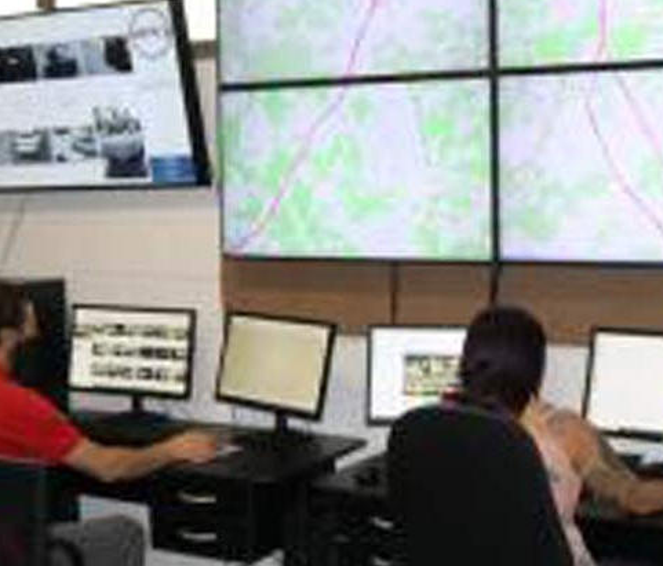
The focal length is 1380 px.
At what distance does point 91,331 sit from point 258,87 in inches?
41.2

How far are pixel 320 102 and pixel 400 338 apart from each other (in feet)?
2.40

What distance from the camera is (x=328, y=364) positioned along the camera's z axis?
3988 mm

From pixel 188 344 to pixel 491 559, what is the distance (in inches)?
77.2

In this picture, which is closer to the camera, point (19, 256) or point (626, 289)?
point (626, 289)

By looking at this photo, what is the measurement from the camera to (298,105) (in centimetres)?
408

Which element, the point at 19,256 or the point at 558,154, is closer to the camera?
the point at 558,154

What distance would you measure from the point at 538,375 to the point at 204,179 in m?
1.86

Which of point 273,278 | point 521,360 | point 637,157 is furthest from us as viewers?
point 273,278

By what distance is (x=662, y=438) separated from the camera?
11.3 ft

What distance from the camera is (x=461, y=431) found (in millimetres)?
2568

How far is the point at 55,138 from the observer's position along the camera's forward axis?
184 inches

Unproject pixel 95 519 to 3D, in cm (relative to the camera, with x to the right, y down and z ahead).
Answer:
(-65, 65, 383)

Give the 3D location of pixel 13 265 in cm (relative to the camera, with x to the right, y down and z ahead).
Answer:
(-116, -7, 503)

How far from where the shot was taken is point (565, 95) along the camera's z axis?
3.64 meters

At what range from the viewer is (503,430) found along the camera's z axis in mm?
2511

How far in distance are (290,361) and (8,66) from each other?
1.52 metres

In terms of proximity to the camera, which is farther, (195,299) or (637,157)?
(195,299)

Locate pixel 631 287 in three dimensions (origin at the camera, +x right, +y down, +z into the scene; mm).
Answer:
(810, 11, 3729)

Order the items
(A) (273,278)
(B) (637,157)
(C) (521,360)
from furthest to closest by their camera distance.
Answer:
(A) (273,278) > (B) (637,157) > (C) (521,360)

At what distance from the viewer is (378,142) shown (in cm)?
394

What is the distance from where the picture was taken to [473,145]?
149 inches

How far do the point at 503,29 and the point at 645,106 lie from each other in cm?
45
